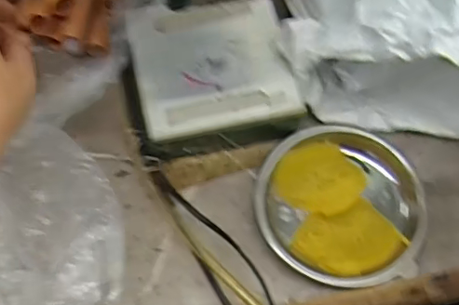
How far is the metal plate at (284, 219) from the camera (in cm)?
43.3
